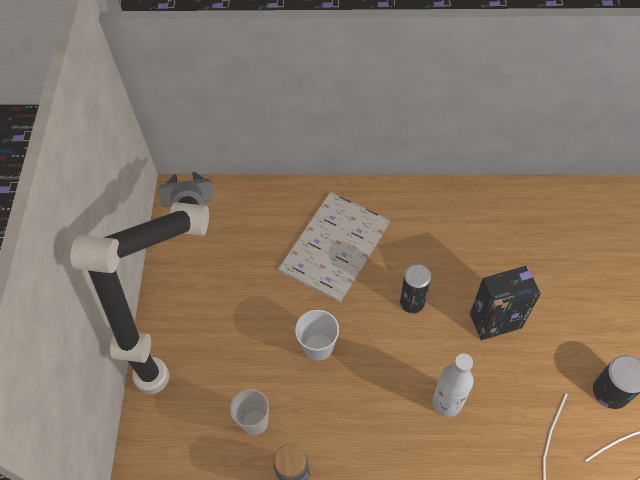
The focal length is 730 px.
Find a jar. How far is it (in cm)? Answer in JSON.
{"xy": [291, 463], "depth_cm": 130.7}
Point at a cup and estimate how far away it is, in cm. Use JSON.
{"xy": [250, 411], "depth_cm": 146.1}
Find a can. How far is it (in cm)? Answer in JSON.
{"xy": [618, 382], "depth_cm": 136.3}
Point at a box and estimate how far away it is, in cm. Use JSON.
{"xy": [504, 302], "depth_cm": 138.1}
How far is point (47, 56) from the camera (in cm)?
264.1
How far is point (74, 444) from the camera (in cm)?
122.0
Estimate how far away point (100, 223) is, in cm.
134.6
